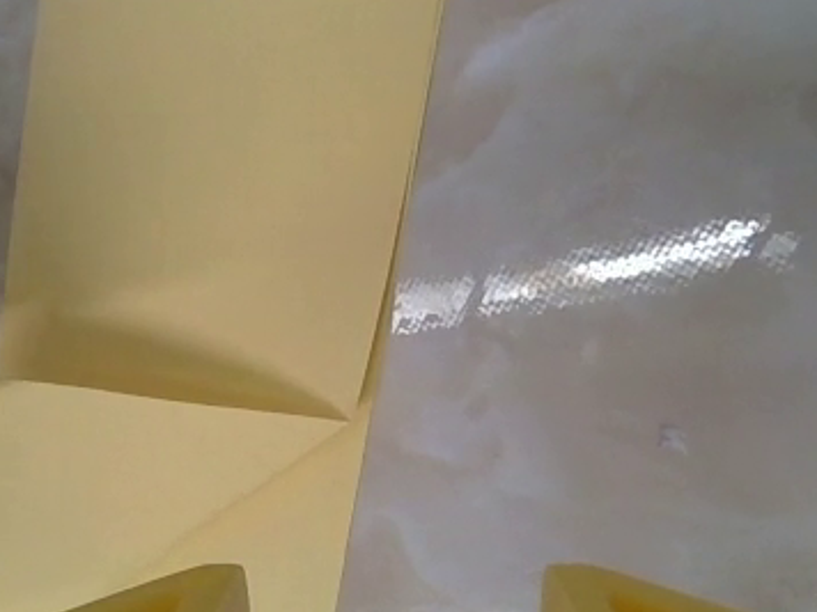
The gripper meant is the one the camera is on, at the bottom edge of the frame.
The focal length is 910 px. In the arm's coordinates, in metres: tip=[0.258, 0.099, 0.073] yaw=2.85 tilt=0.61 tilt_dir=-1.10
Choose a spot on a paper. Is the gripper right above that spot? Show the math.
Paper: pixel (235, 51)
Where the gripper would land: (565, 468)
Gap right in the image ~ -0.065 m
Gap up in the image ~ 0.077 m
Image right, in the arm's axes = (cos(yaw), sin(yaw)) = (cos(2.85), sin(2.85)) = (-0.958, 0.287)
Image up, in the arm's axes = (-sin(yaw), cos(yaw)) = (-0.287, -0.958)
Move = gap right * image right + gap up * image up = -0.065 * (-0.958, 0.287) + 0.077 * (-0.287, -0.958) = (0.040, -0.092) m
Target = tip + move = (0.258, 0.099) + (0.040, -0.092) = (0.298, 0.007) m
Length of the move = sqrt(0.040**2 + (-0.092)**2) = 0.100 m
Lined up (within 0.02 m)? 0.100 >= 0.02, so no
